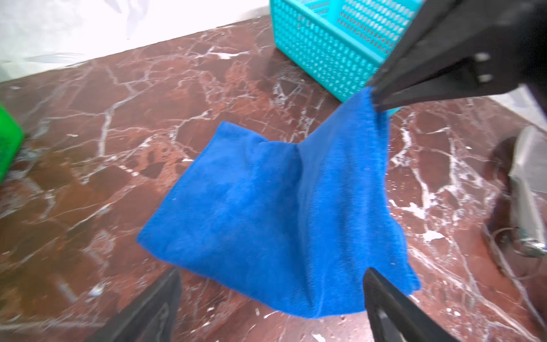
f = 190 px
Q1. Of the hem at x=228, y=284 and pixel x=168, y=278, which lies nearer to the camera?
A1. Pixel x=168, y=278 is closest.

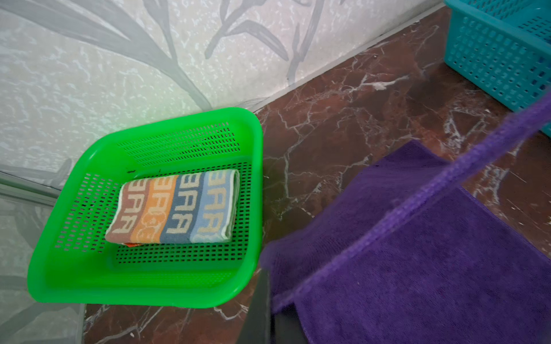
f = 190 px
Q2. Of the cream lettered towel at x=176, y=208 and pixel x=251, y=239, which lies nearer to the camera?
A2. Pixel x=251, y=239 is closest.

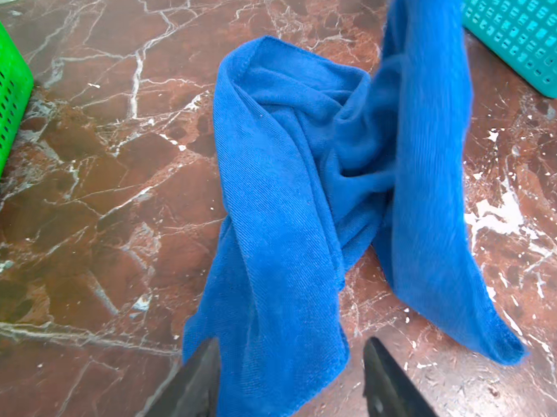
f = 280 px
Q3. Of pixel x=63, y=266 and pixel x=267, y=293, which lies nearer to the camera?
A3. Pixel x=267, y=293 is closest.

